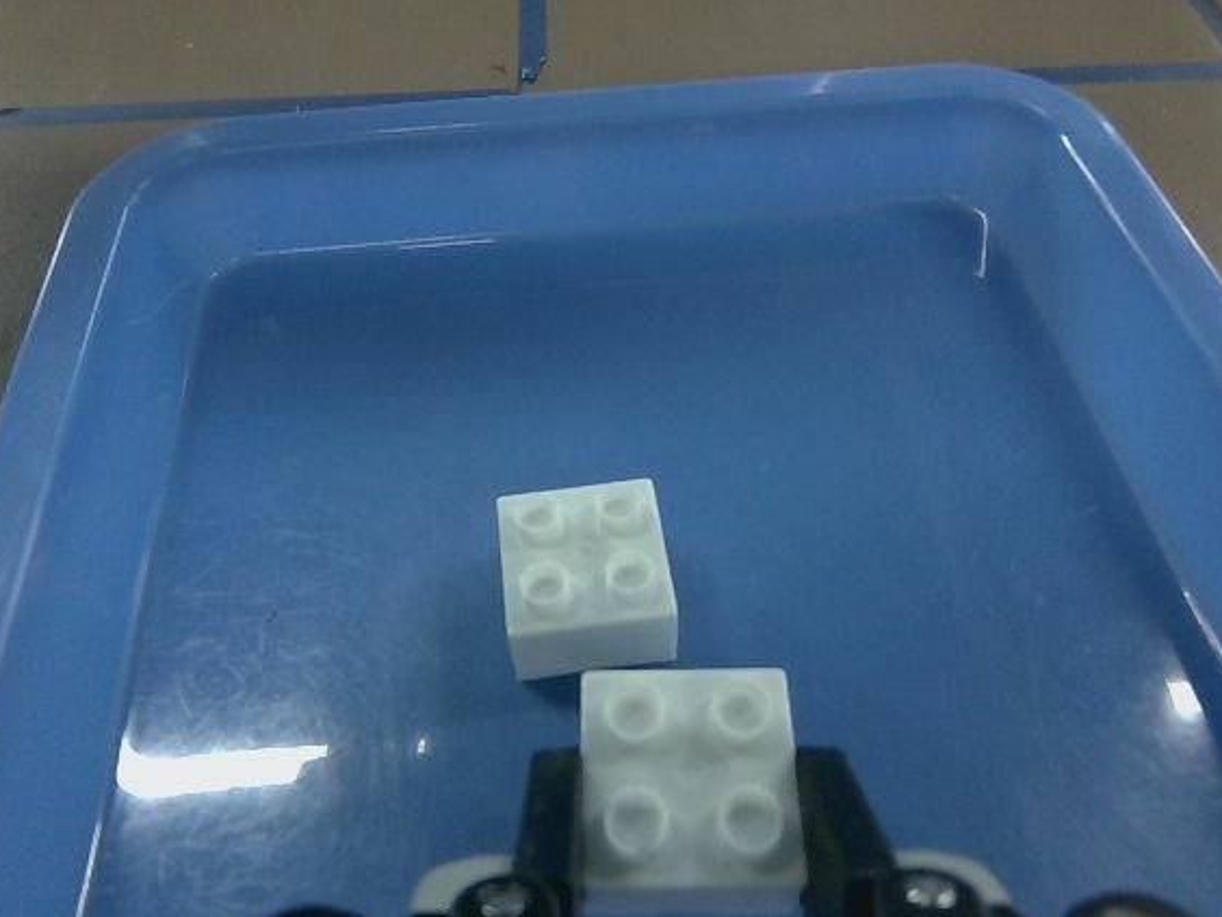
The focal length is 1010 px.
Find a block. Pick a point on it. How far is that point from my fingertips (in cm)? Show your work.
Where the fingertips would meet: pixel (687, 811), depth ≈ 16.0 cm
Block: pixel (588, 573), depth ≈ 19.4 cm
Ahead = object depth − fingertip depth = 19.4 − 16.0 = 3.4 cm
Right of the fingertips ≈ -1.7 cm
Down from the fingertips ≈ -3.4 cm
Straight-line distance = √(ahead² + right² + down²) = √(3.4² + (-1.7)² + (-3.4)²) = 5.1 cm
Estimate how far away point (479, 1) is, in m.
0.370
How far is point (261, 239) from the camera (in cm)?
27.9
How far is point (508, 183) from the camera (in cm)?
27.7
